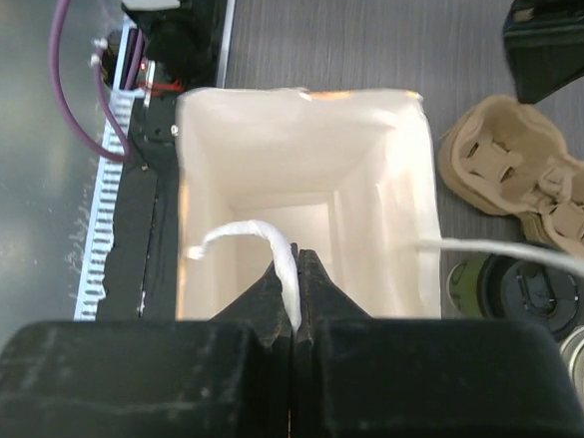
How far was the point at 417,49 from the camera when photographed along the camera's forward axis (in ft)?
1.523

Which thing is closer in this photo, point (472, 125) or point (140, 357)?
point (140, 357)

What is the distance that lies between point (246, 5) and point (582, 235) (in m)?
0.464

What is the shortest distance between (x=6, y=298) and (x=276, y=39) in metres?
0.415

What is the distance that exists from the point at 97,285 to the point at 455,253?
39.4 centimetres

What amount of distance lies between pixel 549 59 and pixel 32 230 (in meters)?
0.500

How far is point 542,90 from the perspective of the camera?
271 millimetres

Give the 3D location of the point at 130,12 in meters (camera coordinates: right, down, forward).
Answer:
(-0.132, -0.169, 0.317)

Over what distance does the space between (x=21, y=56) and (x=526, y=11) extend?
51.5 centimetres

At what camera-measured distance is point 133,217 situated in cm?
43.2

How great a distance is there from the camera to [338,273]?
41.5 centimetres

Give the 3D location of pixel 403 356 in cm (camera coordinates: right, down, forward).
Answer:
(0.9, 1.2, 3.3)

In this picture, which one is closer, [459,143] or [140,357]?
[140,357]

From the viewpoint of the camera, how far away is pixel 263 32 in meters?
0.465

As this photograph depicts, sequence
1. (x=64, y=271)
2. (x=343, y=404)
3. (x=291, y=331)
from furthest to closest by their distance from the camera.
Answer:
1. (x=64, y=271)
2. (x=291, y=331)
3. (x=343, y=404)

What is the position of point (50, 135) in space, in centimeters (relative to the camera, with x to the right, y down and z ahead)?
(-27.3, -9.5, 44.5)

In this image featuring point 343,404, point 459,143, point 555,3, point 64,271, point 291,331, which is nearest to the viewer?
point 343,404

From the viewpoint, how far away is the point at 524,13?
0.228 meters

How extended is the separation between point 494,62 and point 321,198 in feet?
0.904

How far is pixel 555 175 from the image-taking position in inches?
14.38

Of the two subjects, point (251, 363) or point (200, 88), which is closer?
point (251, 363)

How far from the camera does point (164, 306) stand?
42.2 centimetres

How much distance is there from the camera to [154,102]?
1.454ft
